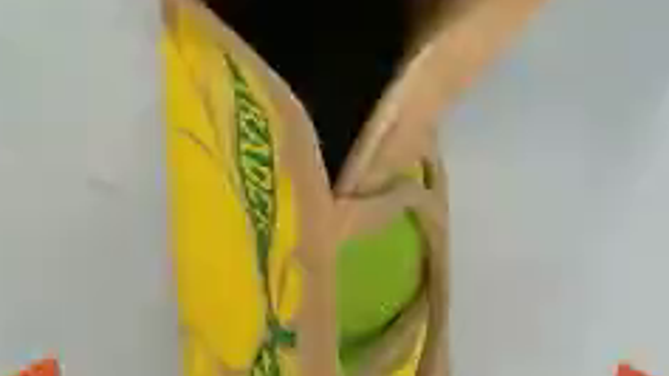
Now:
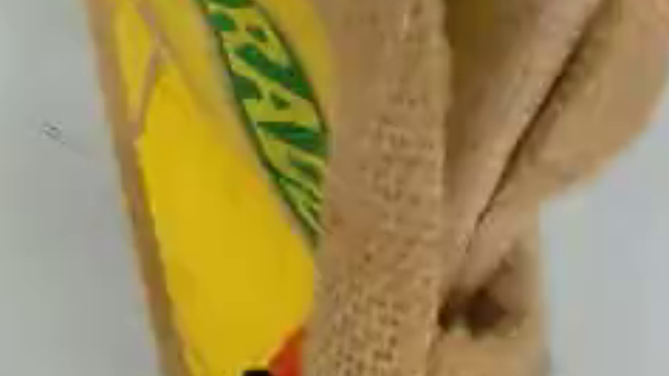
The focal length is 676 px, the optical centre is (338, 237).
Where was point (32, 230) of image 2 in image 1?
[78, 255]
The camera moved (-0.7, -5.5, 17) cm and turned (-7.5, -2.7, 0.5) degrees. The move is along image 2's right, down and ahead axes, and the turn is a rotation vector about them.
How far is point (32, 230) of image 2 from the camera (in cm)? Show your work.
In image 1: (78, 255)
Lens distortion: small
Corrected for the turn = (78, 255) rotated by (7.5, 2.7, -0.5) degrees = (113, 169)
Disparity in x = 113 − 32 = 81 px
Pixels from centre = 113 − 338 = -225 px
Depth = (focal length × move right − pixels from centre × move ahead) / disparity = (676 × (-0.7) − (-225) × 17) / 81 = (-473.2 − (-3825)) / 81 = 3351.8 / 81 = 41.4 cm
